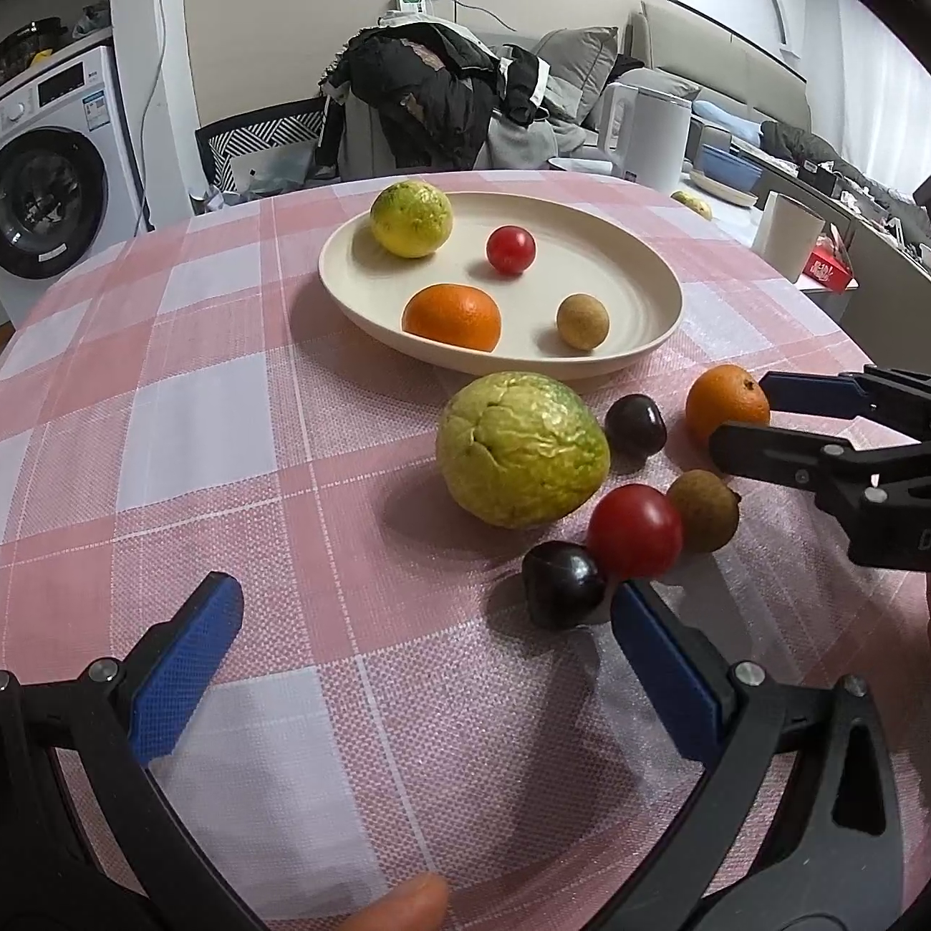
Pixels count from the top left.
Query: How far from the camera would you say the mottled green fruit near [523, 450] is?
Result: That's 113 mm.
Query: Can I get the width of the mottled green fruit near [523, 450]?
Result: 47 mm wide.
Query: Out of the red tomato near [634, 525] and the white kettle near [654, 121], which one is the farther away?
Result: I'd go with the white kettle.
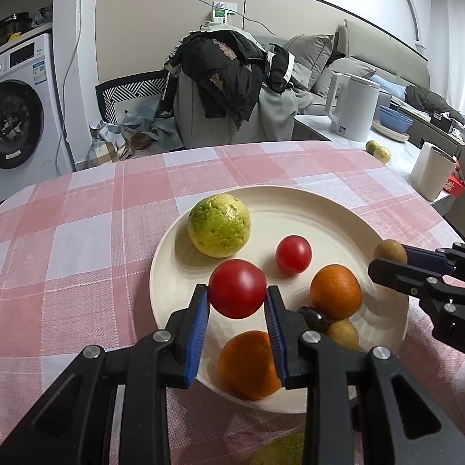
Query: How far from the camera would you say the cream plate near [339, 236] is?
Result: That's 215 mm.
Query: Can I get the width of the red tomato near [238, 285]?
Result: 30 mm wide.
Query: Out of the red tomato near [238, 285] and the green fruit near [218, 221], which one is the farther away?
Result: I'd go with the green fruit.
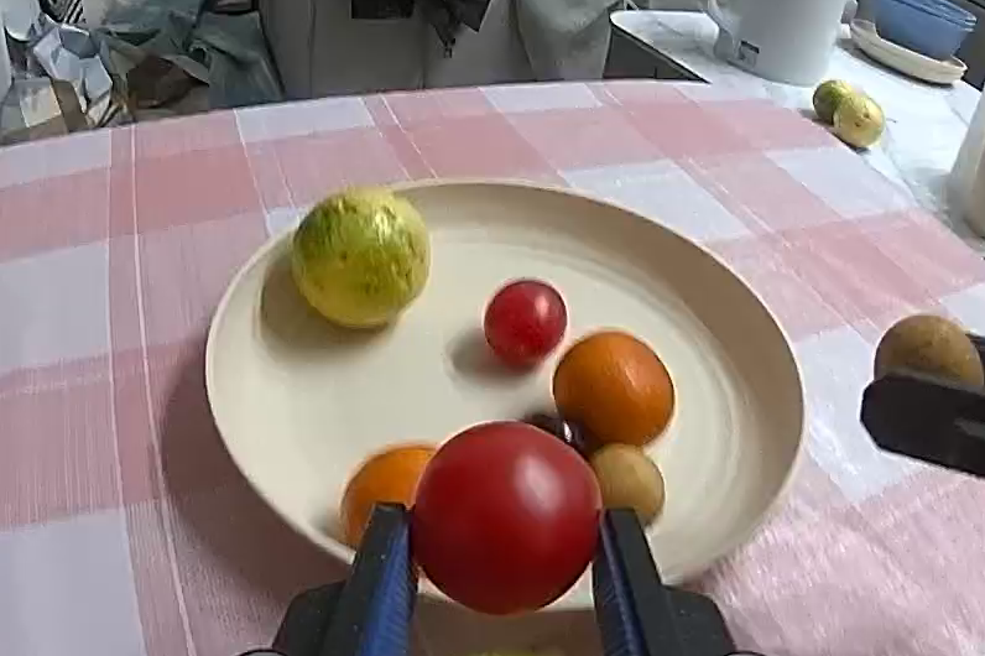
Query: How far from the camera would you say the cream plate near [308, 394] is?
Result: That's 249 mm.
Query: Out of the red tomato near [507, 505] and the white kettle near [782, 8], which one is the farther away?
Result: I'd go with the white kettle.
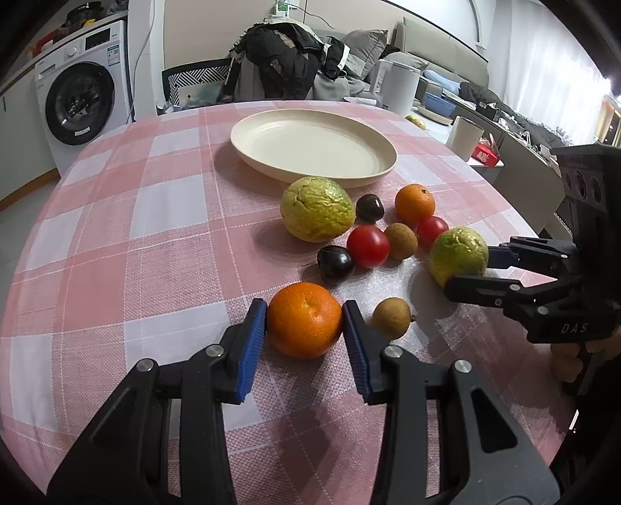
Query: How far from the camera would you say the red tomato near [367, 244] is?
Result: That's 156 mm.
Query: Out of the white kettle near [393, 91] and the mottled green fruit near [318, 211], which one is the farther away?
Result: I'd go with the white kettle.
